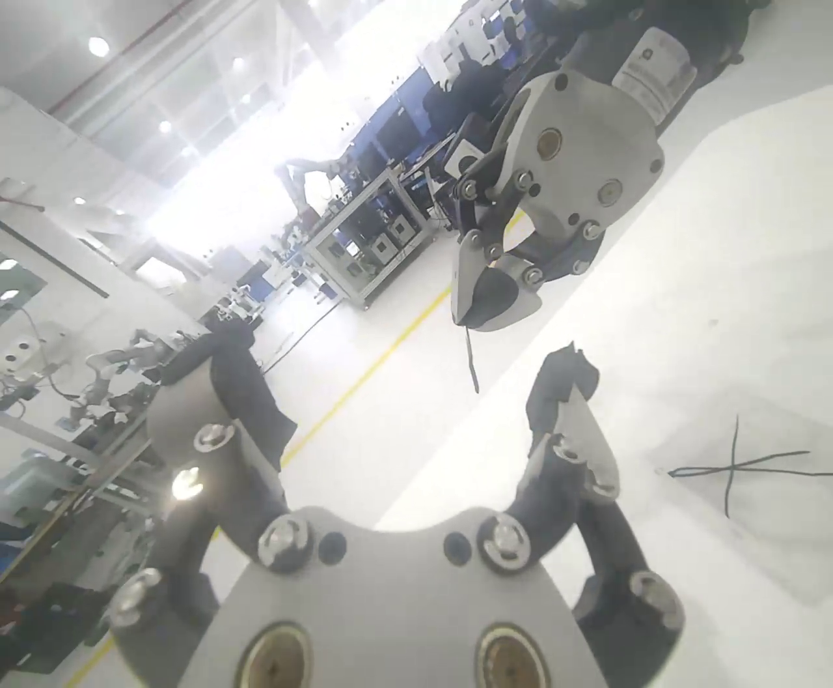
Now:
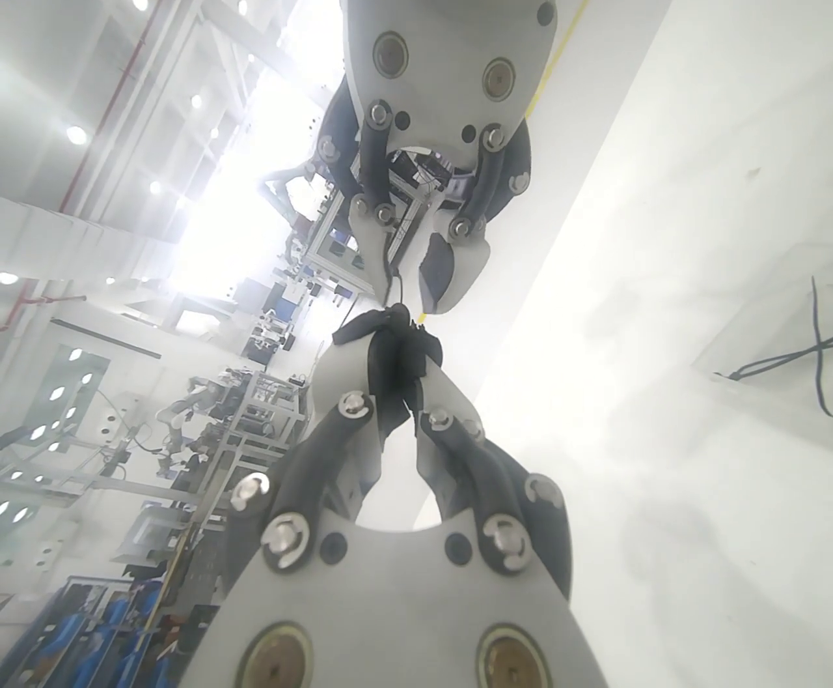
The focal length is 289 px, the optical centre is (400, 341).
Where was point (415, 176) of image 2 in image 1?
[429, 209]
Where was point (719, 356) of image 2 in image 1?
[665, 455]
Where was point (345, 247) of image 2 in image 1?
[344, 250]
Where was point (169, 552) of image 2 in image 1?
[44, 515]
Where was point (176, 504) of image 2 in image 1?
[70, 461]
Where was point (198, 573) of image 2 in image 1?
[70, 546]
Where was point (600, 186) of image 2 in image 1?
[599, 287]
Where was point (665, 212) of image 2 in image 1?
[645, 328]
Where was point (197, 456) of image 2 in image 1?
[114, 414]
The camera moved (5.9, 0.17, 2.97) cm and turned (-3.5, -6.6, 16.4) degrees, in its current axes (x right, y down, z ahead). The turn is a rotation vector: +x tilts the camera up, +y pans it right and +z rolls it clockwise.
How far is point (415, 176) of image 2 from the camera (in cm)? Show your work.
Same point in image 1: (429, 209)
Lens distortion: small
With the camera's turn undone = (429, 209) rotated by (3.5, 6.6, -16.4) degrees = (421, 178)
Parallax in x = 421 - 415 = 6 px, too small to triangulate
Depth by eye ≈ 321.6 cm
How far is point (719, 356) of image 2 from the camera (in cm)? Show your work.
Same point in image 1: (665, 455)
Lens distortion: small
With the camera's turn undone = (665, 455) rotated by (3.5, 6.6, -16.4) degrees = (751, 356)
Parallax in x = 751 - 719 = 32 px
Pixels from centre = 751 - 400 = 351 px
Depth = (focal length * move right - pixels from centre * move ahead) / parallax = (289 * 5.9 - 351 * 2.97) / 32 = (1705.1 - 1042.47) / 32 = 662.63 / 32 = 20.7 cm
